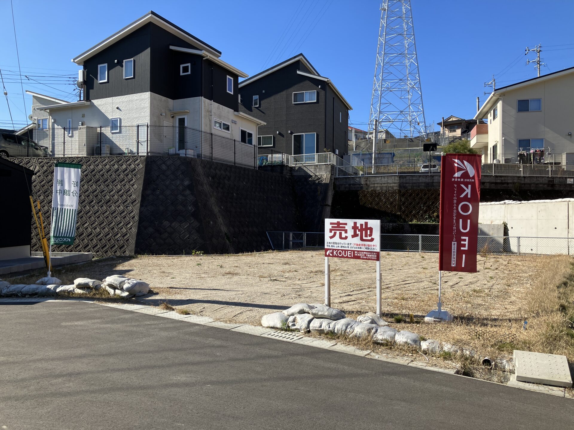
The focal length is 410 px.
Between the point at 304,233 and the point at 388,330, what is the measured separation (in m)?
15.7

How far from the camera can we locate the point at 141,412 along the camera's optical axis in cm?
364

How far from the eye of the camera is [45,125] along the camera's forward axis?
25.4m

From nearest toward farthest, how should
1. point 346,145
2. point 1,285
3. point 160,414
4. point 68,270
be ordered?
1. point 160,414
2. point 1,285
3. point 68,270
4. point 346,145

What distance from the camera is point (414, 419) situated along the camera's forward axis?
11.9 ft

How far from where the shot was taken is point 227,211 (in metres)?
20.0

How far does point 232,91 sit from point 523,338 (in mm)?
23417

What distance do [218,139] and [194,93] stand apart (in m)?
2.97

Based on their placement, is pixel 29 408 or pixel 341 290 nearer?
pixel 29 408

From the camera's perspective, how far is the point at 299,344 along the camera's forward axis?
594 centimetres

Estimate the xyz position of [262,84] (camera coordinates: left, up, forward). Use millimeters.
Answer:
(2014, 10919, 34250)

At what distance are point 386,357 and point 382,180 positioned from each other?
72.0ft

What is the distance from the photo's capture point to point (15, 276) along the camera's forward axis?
39.8 feet

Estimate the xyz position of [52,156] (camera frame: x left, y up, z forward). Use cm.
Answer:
(1233, 310, 2148)

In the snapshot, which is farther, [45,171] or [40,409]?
[45,171]

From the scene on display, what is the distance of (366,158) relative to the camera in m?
32.7

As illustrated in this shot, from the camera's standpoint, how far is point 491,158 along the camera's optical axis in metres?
34.4

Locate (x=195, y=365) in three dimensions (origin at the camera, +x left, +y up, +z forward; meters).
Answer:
(1.09, -1.80, 4.90)

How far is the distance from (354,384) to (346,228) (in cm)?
354

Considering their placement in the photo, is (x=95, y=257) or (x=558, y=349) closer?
(x=558, y=349)

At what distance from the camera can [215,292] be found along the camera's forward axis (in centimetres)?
976

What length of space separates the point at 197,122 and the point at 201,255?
910cm

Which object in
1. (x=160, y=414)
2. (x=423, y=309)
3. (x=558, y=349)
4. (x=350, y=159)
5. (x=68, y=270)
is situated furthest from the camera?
(x=350, y=159)
